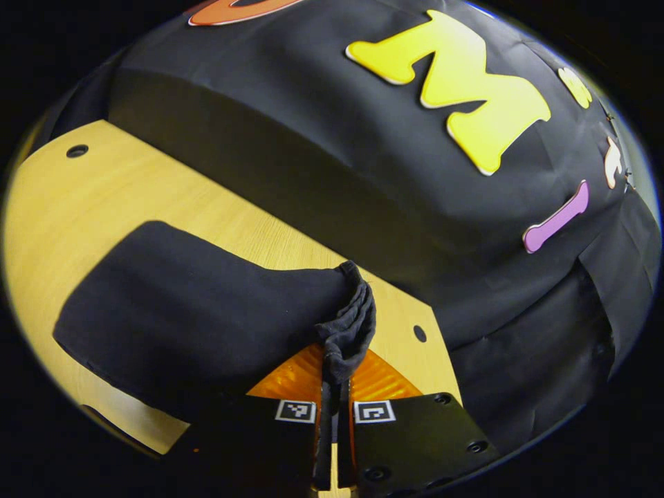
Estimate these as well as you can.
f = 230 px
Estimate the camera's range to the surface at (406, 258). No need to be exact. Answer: 45 cm
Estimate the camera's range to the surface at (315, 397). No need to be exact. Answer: 7 cm
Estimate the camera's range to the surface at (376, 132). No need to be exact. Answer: 28 cm
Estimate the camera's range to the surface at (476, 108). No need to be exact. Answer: 23 cm
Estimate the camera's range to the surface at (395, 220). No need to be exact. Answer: 39 cm
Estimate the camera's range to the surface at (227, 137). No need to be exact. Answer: 28 cm
